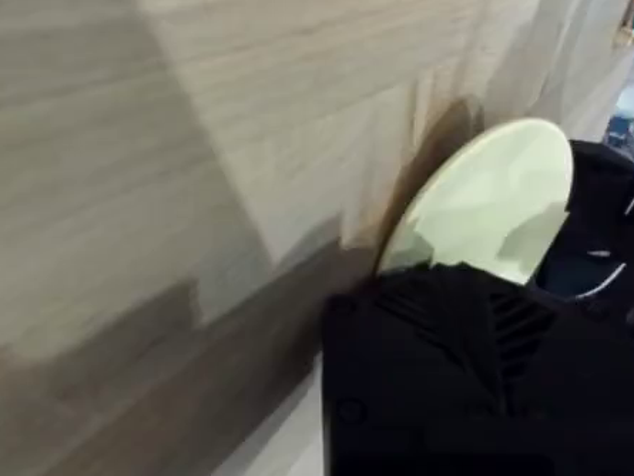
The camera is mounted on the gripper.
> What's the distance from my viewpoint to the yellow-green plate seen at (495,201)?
About 20.1 cm
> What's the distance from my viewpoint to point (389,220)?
About 17.1 cm
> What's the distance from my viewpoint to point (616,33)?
About 54.7 cm
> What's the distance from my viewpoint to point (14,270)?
About 7.0 cm
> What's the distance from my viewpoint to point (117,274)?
About 8.6 cm
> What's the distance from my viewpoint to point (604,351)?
About 14.4 cm
